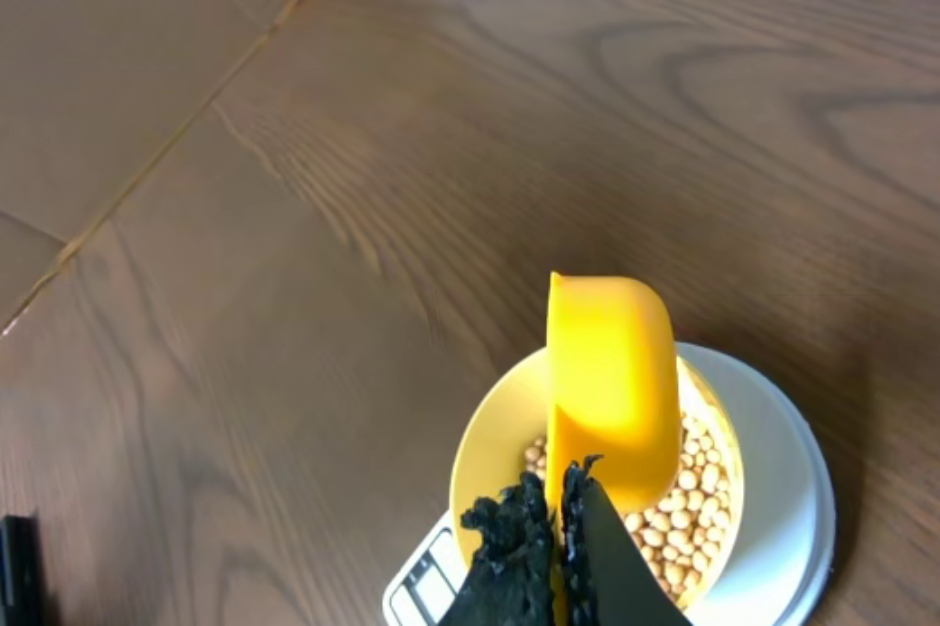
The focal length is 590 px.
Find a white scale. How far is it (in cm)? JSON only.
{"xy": [753, 610], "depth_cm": 21.8}
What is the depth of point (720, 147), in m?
0.363
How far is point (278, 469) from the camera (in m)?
0.417
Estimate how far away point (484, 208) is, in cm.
43.6
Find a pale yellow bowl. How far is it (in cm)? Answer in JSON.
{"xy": [509, 421], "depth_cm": 26.5}
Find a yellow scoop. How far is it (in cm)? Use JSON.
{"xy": [612, 417], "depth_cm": 12.7}
